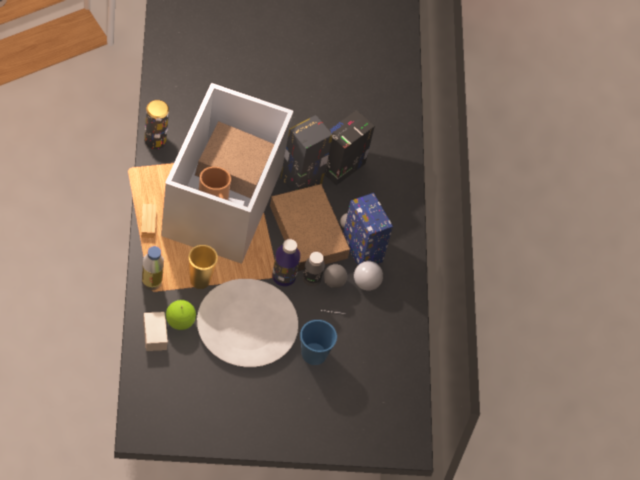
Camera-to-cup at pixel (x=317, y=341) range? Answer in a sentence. I'd say 4.22 m.
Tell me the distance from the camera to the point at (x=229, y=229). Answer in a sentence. Its depth is about 4.22 m.
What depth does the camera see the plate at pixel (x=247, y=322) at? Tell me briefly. Depth: 4.23 m.
